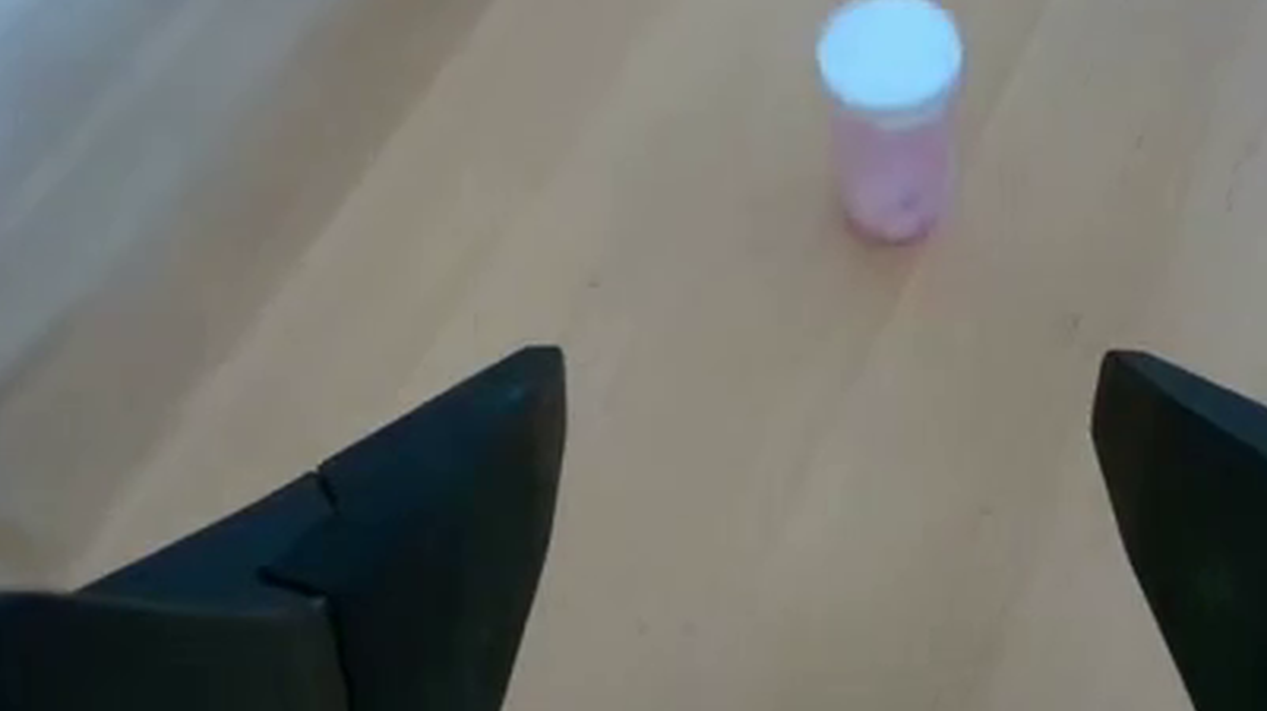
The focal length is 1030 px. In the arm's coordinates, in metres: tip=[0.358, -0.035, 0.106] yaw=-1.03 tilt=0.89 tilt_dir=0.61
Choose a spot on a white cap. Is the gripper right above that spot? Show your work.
White cap: at (889, 48)
Where the gripper would land: (838, 609)
Gap right in the image ≈ 0.014 m
Gap up in the image ≈ 0.087 m
Image right, in the arm's axes = (cos(yaw), sin(yaw)) = (cos(-1.03), sin(-1.03)) = (0.515, -0.857)
Image up, in the arm's axes = (-sin(yaw), cos(yaw)) = (0.857, 0.515)
Move = gap right × image right + gap up × image up = 0.014 × (0.515, -0.857) + 0.087 × (0.857, 0.515) = (0.082, 0.033) m
Goal = tip + move = (0.358, -0.035) + (0.082, 0.033) = (0.440, -0.002) m
Distance to move = √(0.082² + 0.033²) = 0.088 m
Lined up (within 0.02 m)? 0.088 ≥ 0.02, so no
